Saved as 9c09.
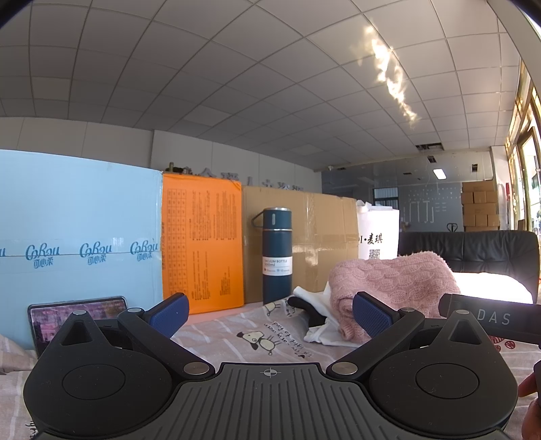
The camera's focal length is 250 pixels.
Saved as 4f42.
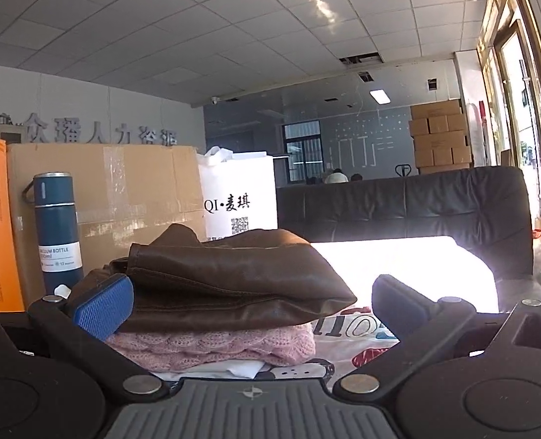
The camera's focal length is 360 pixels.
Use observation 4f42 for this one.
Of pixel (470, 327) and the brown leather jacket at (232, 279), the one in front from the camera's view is pixel (470, 327).
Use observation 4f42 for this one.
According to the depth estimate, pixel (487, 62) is 3.81 metres from the camera.
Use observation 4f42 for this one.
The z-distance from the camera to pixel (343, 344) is 0.34 metres.
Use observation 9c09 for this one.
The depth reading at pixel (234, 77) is 2.44 metres.
